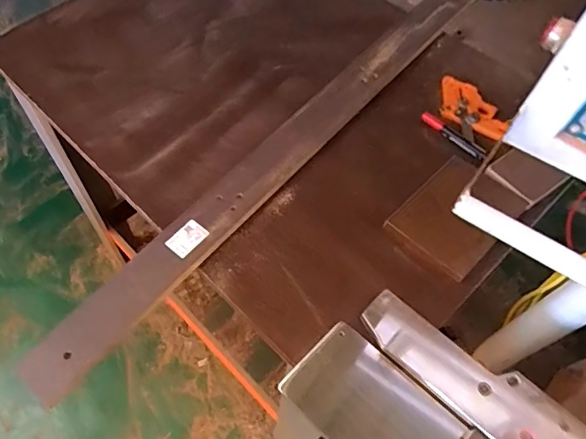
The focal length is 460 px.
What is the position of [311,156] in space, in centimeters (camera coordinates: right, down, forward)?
(3.0, -10.9, 82.7)

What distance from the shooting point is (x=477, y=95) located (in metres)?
0.91

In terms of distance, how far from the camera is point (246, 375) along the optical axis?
4.128 ft

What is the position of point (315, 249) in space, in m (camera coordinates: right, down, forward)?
(0.034, 0.051, 0.765)

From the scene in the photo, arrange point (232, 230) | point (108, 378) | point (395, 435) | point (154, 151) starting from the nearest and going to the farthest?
point (395, 435) → point (232, 230) → point (154, 151) → point (108, 378)

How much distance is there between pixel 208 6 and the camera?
1.02 meters

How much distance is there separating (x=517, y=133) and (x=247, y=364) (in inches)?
46.63

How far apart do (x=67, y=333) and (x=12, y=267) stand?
46.54 inches

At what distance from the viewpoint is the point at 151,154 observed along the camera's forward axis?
2.668ft

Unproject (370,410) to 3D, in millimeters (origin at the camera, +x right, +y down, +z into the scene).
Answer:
(95, 239, 570)

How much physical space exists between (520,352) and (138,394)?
1.02 metres

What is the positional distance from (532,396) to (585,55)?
1.319 ft

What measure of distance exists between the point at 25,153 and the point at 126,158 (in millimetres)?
1313

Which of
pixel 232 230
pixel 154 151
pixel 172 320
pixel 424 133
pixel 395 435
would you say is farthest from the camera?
pixel 172 320

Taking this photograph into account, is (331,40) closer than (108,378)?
Yes

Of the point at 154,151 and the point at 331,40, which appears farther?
the point at 331,40

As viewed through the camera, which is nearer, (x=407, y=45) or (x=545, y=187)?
(x=545, y=187)

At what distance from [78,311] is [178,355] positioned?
88.2cm

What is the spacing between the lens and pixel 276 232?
746 millimetres

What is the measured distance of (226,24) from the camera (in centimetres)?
100.6

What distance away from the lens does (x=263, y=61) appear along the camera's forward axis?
3.112 ft

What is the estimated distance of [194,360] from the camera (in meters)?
1.44

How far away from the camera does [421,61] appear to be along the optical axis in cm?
96.8
